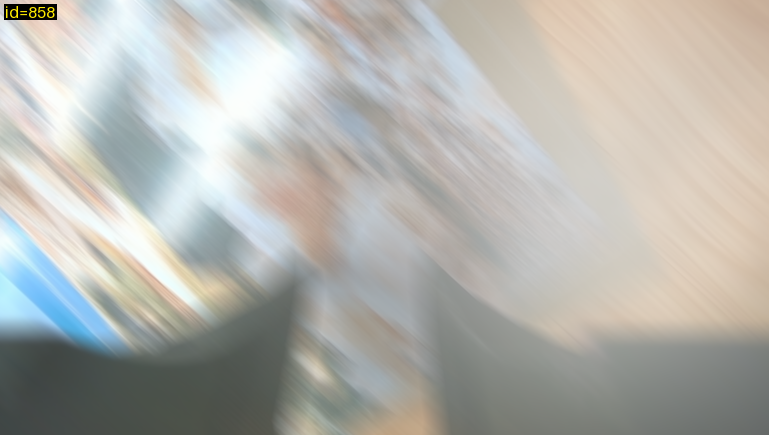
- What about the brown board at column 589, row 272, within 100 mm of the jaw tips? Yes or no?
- Yes
